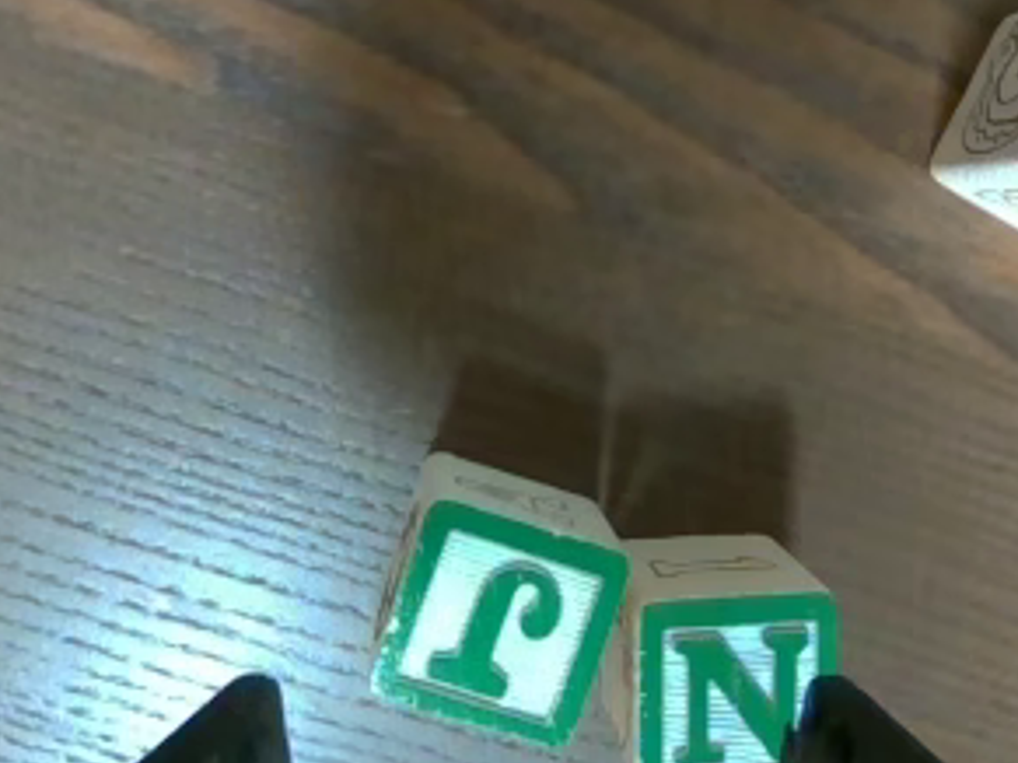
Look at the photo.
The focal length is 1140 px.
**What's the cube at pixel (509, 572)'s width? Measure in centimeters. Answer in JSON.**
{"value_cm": 3.1}

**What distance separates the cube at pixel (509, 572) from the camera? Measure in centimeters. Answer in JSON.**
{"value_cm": 15.7}

